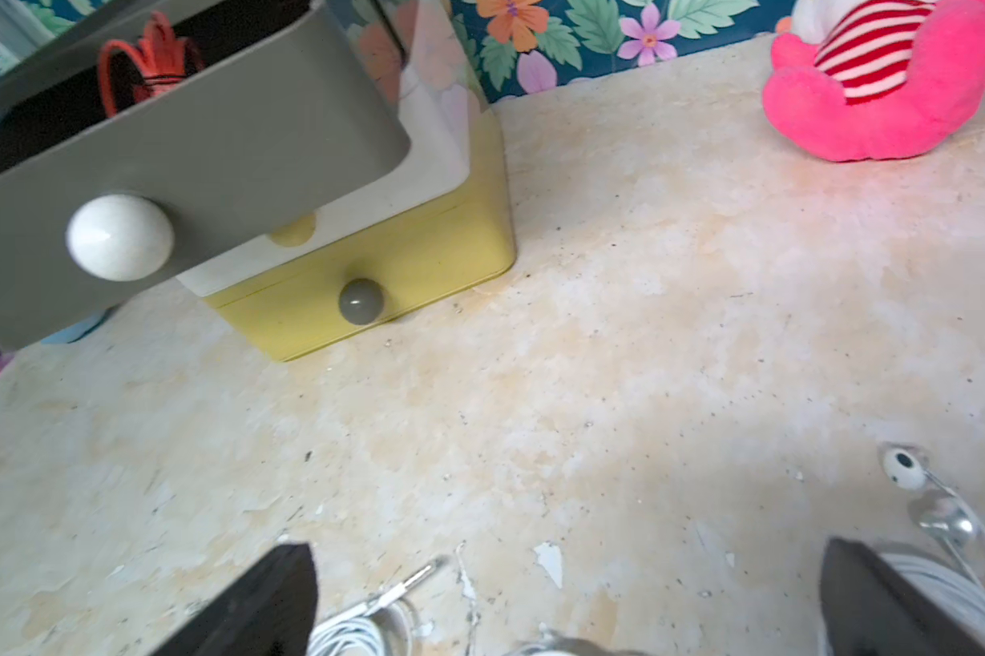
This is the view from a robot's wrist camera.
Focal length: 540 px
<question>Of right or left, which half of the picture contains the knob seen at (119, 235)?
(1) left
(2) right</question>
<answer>(1) left</answer>
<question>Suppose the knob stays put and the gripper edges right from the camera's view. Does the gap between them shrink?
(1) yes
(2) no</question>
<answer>(2) no</answer>
